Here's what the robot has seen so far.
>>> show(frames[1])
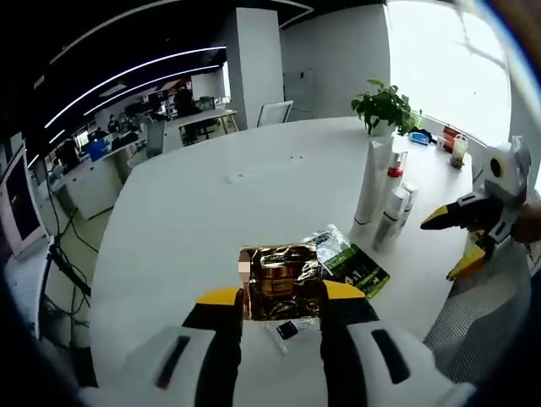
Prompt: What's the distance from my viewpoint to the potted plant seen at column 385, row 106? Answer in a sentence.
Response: I'd say 69.4 centimeters.

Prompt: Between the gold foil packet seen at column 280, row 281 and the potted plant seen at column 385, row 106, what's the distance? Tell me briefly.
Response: Around 97.8 centimeters.

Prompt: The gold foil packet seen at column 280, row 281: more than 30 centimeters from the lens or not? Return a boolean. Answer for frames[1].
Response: false

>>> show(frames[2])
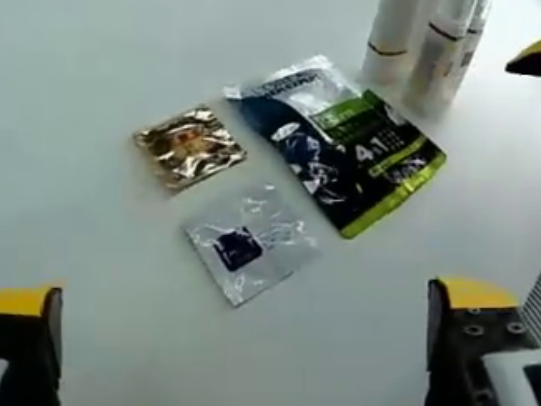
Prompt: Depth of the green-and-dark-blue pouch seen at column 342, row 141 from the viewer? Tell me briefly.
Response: Depth: 25.8 centimeters.

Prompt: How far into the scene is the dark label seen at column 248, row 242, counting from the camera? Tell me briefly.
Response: Estimated at 21.0 centimeters.

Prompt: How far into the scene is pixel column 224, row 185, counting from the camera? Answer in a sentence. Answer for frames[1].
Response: I'd say 50.3 centimeters.

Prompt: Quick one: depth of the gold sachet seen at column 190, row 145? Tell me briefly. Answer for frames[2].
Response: Somewhere near 24.7 centimeters.

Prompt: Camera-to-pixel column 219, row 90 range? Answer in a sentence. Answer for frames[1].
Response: That's 463.8 centimeters.

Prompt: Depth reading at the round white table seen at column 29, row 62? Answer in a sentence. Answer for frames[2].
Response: The camera is 28.7 centimeters from the round white table seen at column 29, row 62.

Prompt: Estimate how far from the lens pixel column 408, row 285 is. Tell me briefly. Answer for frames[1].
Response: Close to 21.1 centimeters.

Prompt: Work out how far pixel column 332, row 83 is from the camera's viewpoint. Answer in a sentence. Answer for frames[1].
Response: I'd estimate 232.2 centimeters.

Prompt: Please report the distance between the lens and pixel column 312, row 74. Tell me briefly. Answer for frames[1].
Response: Depth: 250.7 centimeters.

